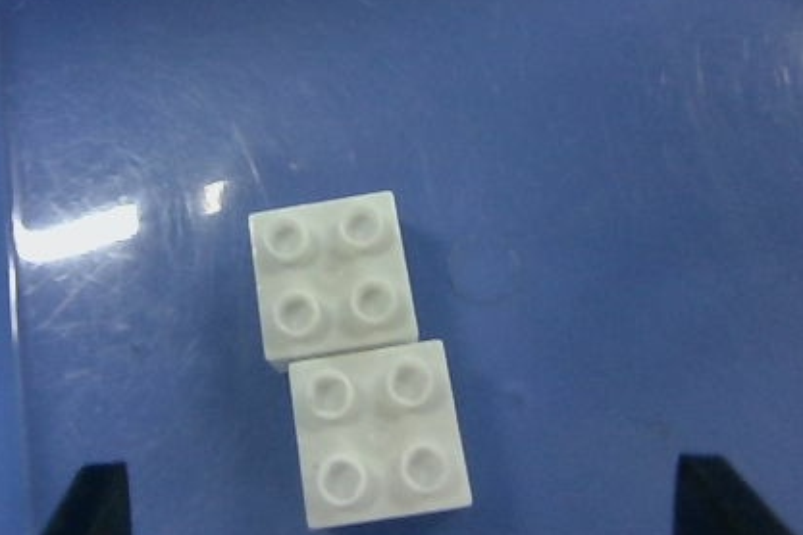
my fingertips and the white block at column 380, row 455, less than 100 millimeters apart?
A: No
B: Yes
B
